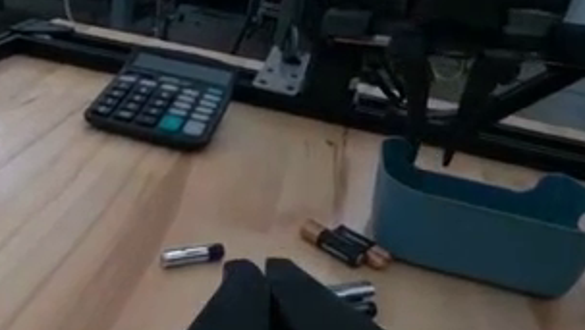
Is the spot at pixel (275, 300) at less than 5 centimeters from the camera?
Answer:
No
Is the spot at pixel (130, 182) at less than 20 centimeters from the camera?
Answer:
No
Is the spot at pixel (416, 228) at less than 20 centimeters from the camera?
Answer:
No
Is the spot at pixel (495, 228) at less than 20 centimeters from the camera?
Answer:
No
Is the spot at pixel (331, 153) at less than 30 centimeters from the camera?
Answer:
No
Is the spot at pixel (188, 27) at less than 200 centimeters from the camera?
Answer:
No
